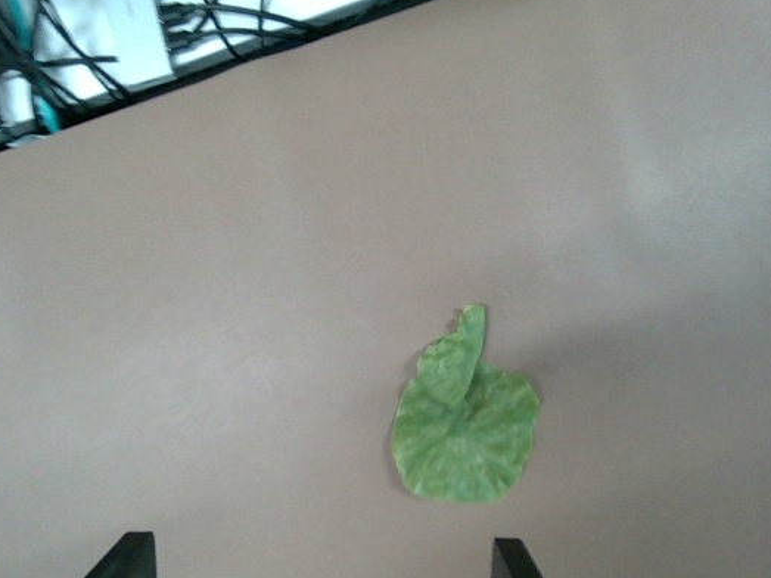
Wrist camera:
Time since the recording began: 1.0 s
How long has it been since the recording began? It has been 1.0 s since the recording began.
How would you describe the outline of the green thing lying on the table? It is broad and rounded at the bottom, with a narrow folded part sticking up at the top.
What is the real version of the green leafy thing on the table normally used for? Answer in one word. Eating
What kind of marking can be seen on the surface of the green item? It has mottled lighter and darker green patches with pale veins.
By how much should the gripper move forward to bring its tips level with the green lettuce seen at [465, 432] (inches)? 10.5
